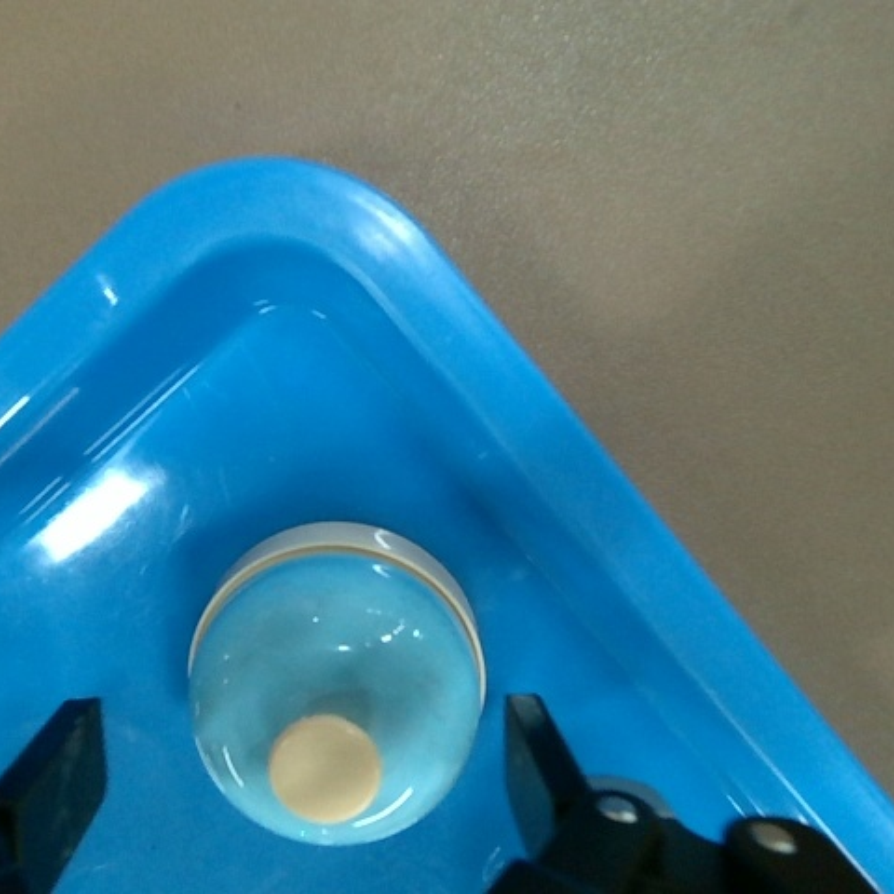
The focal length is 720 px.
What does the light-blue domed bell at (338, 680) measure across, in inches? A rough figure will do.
Best guess: 2 in.
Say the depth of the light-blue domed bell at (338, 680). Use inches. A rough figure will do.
Looks like 5 in.
